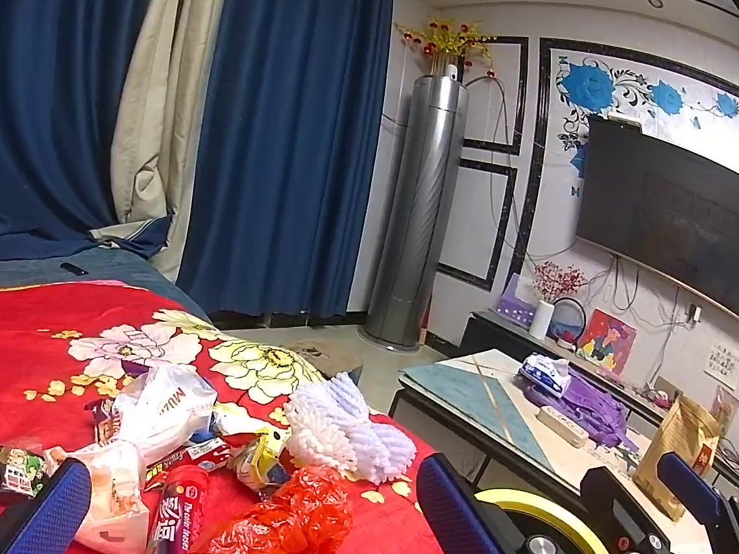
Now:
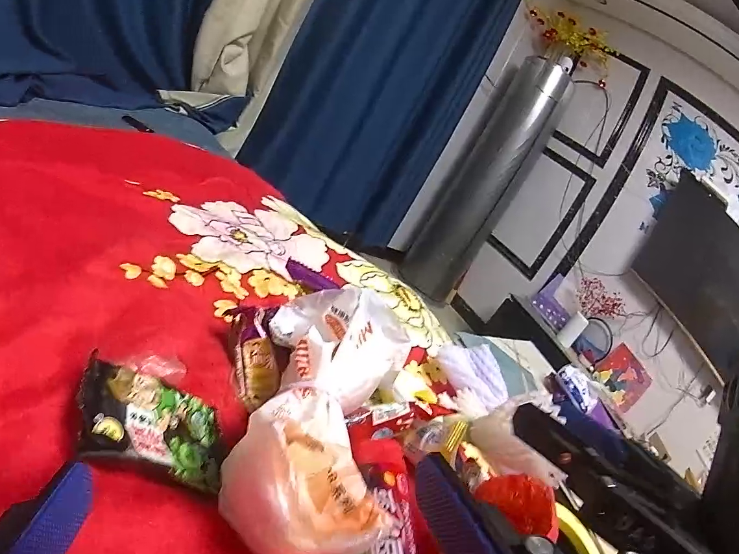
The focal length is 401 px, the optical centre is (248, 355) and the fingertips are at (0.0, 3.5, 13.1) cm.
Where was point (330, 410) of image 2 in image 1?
[122, 449]
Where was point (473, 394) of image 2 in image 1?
[323, 419]
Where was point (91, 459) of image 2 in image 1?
out of view
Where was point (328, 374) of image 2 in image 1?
[129, 429]
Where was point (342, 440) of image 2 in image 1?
[129, 466]
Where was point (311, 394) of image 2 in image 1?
[113, 443]
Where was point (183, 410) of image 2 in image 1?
[46, 468]
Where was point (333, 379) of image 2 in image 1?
[133, 431]
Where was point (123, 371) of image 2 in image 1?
[4, 448]
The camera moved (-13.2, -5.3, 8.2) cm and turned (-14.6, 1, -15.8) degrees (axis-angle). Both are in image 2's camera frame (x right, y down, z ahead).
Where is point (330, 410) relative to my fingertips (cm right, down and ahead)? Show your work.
In image 1: (122, 449)
Lens distortion: small
With the camera's turn undone = (122, 449) rotated by (14.6, -1, 15.8) degrees = (110, 308)
Shift in x = 110 - 330 = -220 px
Pixels from centre = 110 - 248 = -138 px
Depth = (focal length * move right - pixels from centre * move ahead) / shift = (401 * (-13.2) - (-138) * 8.2) / (-220) = (-5293.2 - (-1131.6)) / (-220) = -4161.6 / (-220) = 18.9 cm
Right of the camera = (x - centre x) * depth / focal length = (330 - 248) * 18.9 / 401 = 3.9 cm
Down from the camera = (y - centre y) * depth / focal length = (410 - 355) * 18.9 / 401 = 2.6 cm
Offset = (right, down, depth) - fingertips = (3.9, 2.6, 18.9) - (0.0, 3.5, 13.1) = (3.9, -0.9, 5.8) cm
Between the fingers? no
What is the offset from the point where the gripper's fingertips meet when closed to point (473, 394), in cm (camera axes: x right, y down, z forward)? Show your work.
In image 1: (323, 419)
Lens distortion: too large to triangulate
Estimated depth ≈ 30.6 cm
Right of the camera ≈ 19.5 cm
Down from the camera ≈ 3.4 cm
Offset = (right, down, depth) - fingertips = (19.5, 3.4, 30.6) - (0.0, 3.5, 13.1) = (19.5, -0.1, 17.5) cm
Between the fingers? no
